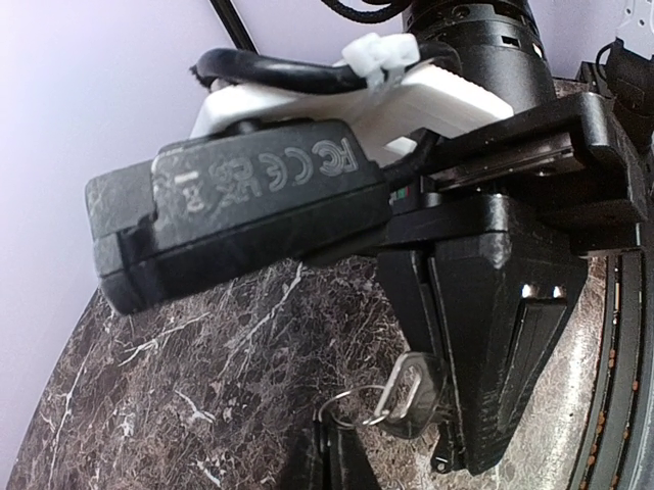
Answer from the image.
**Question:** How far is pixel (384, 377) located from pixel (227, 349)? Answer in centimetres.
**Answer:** 18.1

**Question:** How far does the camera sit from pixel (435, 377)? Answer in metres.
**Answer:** 0.089

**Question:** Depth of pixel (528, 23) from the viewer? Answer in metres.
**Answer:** 0.093

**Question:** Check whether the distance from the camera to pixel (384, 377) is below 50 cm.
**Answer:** yes

